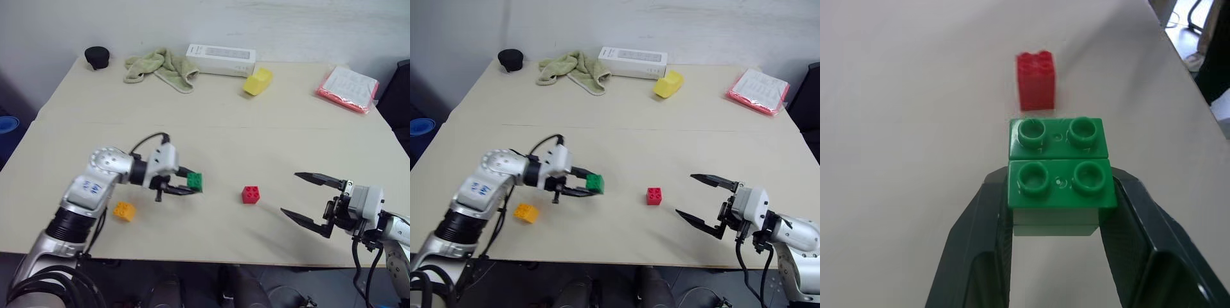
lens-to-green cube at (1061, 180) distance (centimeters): 7.6
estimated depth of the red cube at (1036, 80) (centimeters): 20.7
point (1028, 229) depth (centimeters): 9.3
